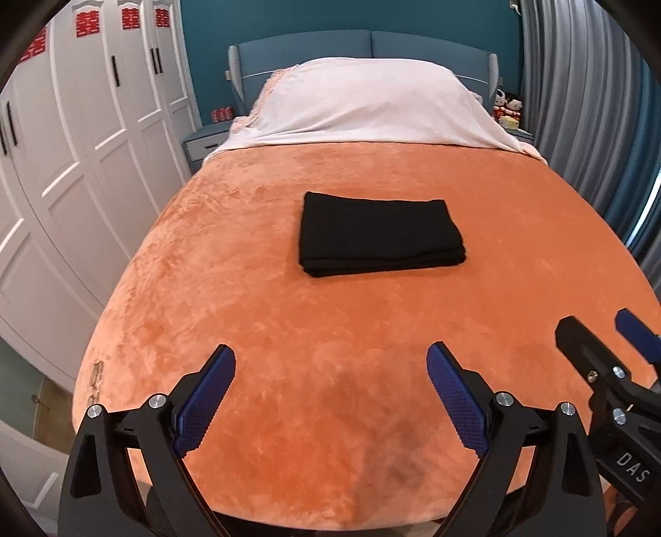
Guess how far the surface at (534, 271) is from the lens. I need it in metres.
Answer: The z-distance from the camera to the surface at (534, 271) is 0.448 metres.
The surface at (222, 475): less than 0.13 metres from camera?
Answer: No
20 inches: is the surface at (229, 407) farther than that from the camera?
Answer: No
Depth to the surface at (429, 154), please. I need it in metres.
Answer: Seen from the camera, the surface at (429, 154) lies at a depth of 0.873 metres.
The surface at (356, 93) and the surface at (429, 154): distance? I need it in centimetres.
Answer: The surface at (356, 93) and the surface at (429, 154) are 42.7 centimetres apart.
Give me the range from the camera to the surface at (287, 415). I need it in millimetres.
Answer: The range from the camera to the surface at (287, 415) is 301 millimetres.
